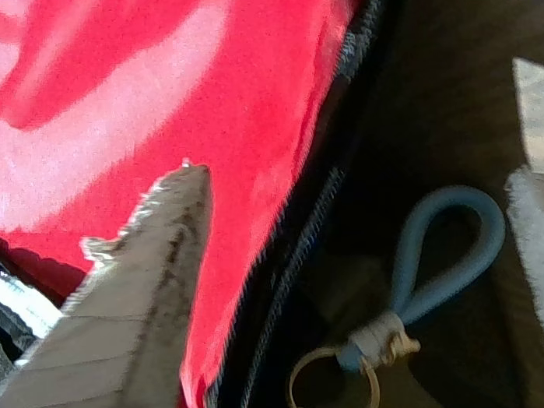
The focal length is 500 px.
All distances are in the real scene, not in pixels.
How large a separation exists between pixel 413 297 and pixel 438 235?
0.04 meters

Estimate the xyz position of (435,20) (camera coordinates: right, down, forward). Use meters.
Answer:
(0.062, -0.069, 0.187)

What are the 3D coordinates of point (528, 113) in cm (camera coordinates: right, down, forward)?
(9.4, -3.3, 17.8)

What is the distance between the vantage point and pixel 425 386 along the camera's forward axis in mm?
199

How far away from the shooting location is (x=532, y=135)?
181mm

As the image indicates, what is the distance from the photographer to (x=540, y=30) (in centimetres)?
16.2

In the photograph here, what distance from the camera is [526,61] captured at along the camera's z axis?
0.17 meters

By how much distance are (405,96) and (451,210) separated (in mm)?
53

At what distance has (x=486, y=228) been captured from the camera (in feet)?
0.62

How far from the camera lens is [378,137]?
0.23m

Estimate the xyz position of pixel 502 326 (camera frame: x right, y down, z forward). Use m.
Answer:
(0.110, 0.058, 0.230)

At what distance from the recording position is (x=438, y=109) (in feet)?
0.67

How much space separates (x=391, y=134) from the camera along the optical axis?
227 mm

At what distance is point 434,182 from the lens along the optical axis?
8.76 inches
